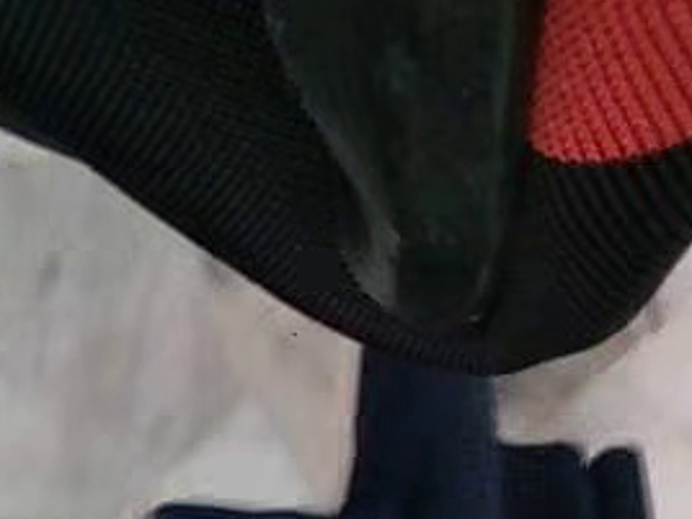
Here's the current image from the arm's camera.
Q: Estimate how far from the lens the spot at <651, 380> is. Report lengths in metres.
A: 0.772 meters
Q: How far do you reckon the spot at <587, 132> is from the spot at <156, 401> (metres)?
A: 0.784 meters
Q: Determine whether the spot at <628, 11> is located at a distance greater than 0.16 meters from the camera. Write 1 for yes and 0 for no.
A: 0
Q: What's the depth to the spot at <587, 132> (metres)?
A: 0.065 meters
